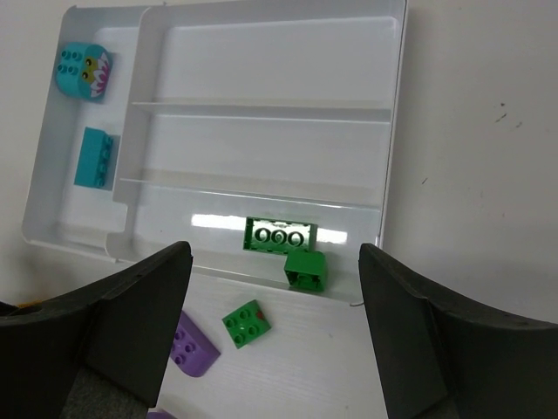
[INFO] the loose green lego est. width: 1.4in.
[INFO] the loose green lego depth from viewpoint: 12.3in.
